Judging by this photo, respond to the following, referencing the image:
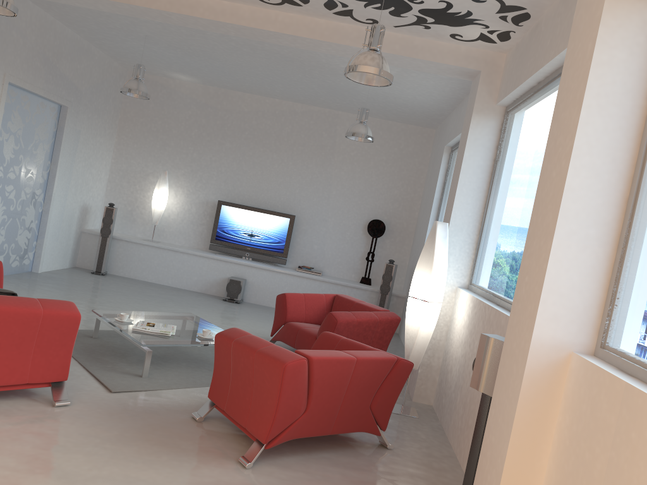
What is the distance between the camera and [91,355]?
4.94m

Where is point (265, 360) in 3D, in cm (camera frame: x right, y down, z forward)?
(-36, 74, 352)

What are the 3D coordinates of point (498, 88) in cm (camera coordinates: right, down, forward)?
(169, -149, 541)

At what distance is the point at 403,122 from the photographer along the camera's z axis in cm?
966

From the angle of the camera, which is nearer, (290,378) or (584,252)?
(584,252)

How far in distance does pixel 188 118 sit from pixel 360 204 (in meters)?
3.39

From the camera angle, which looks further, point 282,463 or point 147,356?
point 147,356

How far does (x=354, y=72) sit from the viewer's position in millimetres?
4383

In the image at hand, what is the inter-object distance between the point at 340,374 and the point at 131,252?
6650 millimetres

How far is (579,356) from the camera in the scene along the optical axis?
260 centimetres

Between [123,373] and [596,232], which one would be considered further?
[123,373]

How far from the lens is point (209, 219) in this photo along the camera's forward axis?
32.5ft

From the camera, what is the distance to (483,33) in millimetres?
5014

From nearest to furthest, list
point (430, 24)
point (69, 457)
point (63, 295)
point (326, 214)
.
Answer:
point (69, 457), point (430, 24), point (63, 295), point (326, 214)

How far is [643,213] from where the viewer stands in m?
2.54

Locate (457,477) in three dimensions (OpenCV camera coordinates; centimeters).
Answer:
(94, 165, 393)

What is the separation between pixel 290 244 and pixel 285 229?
358 millimetres

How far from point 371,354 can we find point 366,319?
6.51ft

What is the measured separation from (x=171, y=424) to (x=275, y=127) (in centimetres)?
680

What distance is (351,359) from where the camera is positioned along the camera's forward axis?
3.68 meters

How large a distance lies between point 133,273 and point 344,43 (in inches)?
226

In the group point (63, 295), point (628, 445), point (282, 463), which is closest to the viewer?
point (628, 445)

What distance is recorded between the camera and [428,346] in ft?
18.1
